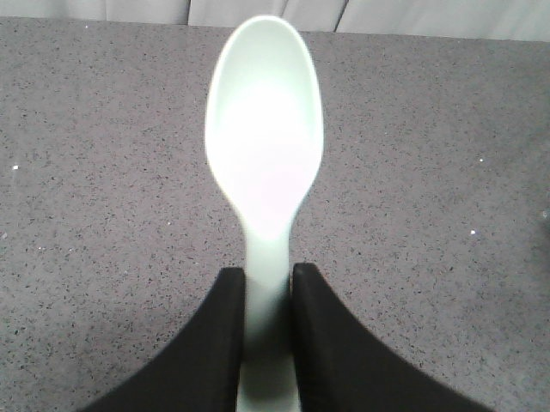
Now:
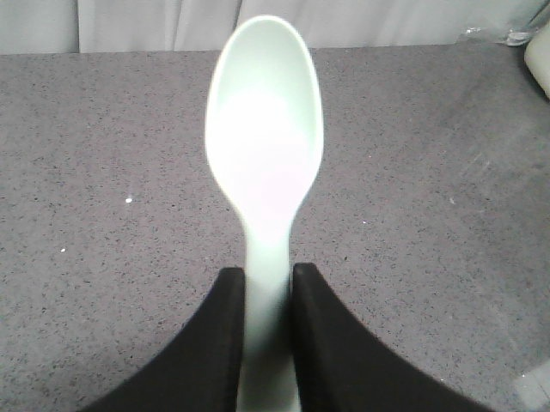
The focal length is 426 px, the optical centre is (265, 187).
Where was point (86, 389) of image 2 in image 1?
hidden
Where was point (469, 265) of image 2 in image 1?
out of view
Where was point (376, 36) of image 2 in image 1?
[493, 28]
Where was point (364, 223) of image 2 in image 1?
[472, 232]
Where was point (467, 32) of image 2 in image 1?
out of view
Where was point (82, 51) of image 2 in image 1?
[192, 26]
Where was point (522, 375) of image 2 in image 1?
out of view
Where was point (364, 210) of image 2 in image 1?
[472, 218]
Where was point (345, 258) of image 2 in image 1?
[449, 268]
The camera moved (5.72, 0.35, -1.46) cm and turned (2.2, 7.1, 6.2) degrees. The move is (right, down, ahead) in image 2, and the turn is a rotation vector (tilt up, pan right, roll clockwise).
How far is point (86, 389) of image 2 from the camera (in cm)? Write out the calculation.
Same point in image 1: hidden, so can't triangulate
Depth ≈ 36.1 cm
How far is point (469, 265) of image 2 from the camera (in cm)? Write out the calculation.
Same point in image 1: out of view, so can't triangulate
Depth ≈ 54.3 cm
